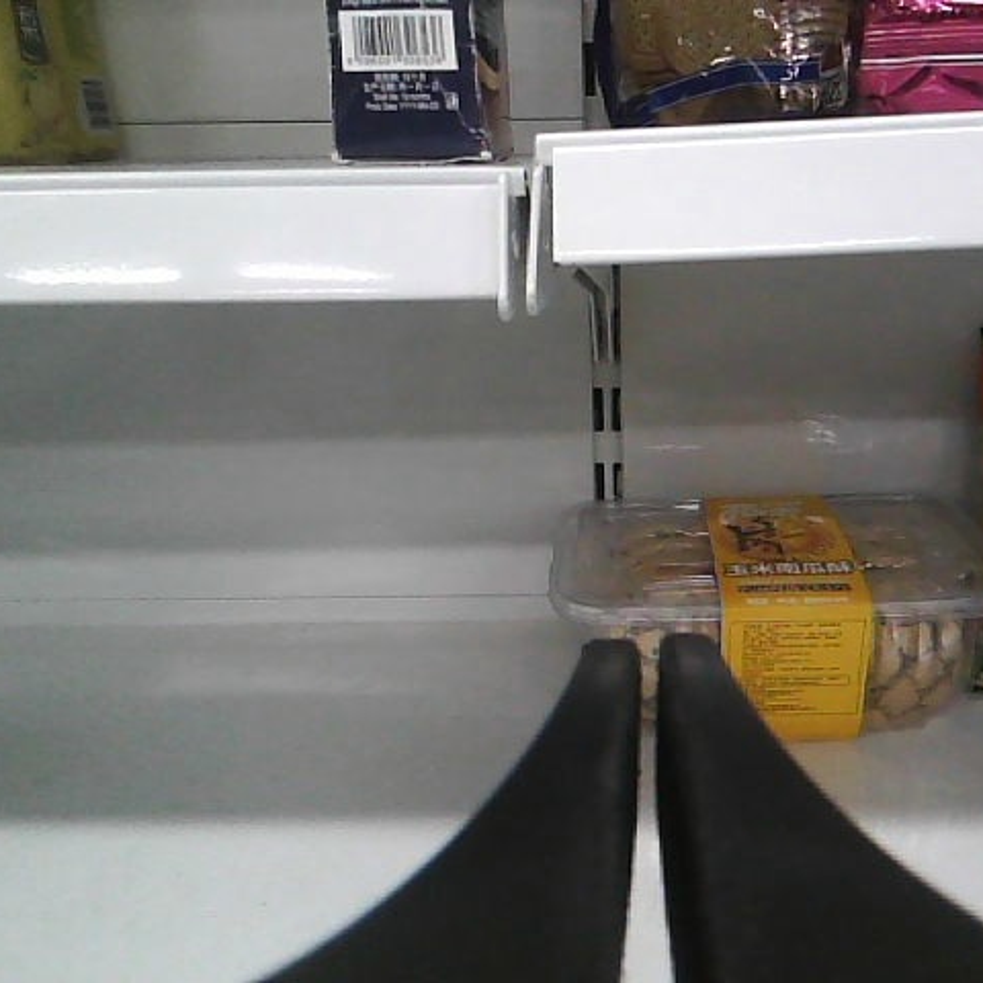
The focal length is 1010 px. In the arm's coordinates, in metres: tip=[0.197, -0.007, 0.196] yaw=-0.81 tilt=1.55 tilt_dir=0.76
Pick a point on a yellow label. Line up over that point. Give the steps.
Yellow label: pixel (787, 611)
Where the gripper would land: below the image
Gap right in the image ≈ 0.071 m
Gap up in the image ≈ 0.330 m
Image right, in the arm's axes = (cos(yaw), sin(yaw)) = (cos(-0.81), sin(-0.81)) = (0.689, -0.724)
Image up, in the arm's axes = (-sin(yaw), cos(yaw)) = (0.724, 0.689)
Move = gap right × image right + gap up × image up = 0.071 × (0.689, -0.724) + 0.330 × (0.724, 0.689) = (0.288, 0.176) m
Target = tip + move = (0.197, -0.007) + (0.288, 0.176) = (0.485, 0.169) m
Distance to move = √(0.288² + 0.176²) = 0.338 m
Lined up already (within 0.02 m)? 0.338 ≥ 0.02, so no
